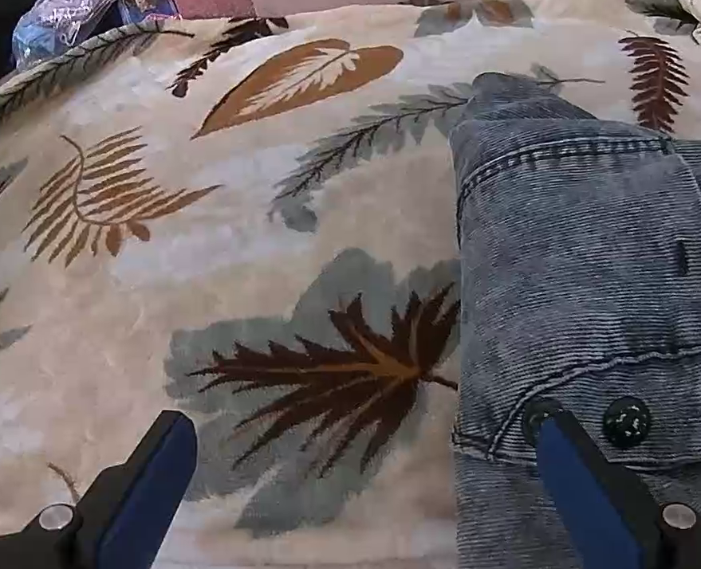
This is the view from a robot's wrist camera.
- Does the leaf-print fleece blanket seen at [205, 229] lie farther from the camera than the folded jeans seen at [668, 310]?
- Yes
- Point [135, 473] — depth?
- 8 centimetres
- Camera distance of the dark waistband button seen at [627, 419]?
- 11 centimetres
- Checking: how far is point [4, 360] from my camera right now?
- 23 centimetres
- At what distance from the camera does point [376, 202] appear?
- 26 centimetres
